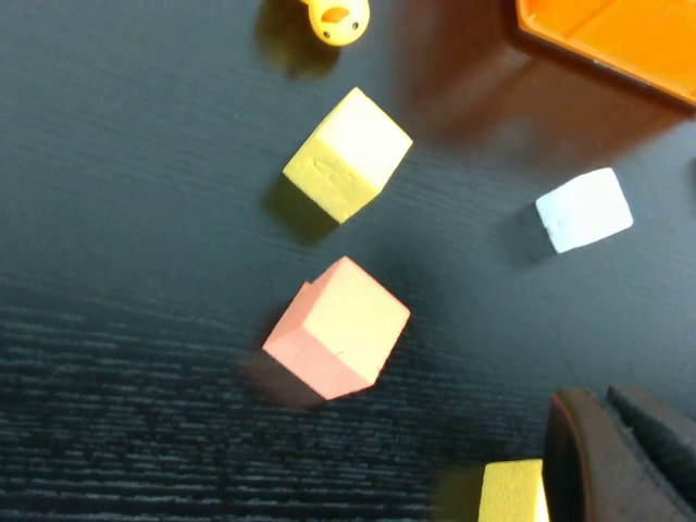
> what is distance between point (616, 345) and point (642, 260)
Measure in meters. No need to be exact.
0.07 metres
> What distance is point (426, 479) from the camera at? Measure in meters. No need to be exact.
0.29 metres
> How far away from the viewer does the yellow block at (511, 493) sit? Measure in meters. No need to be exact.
0.29 metres
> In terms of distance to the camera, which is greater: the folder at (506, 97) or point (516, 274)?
I don't see any folder in this image.
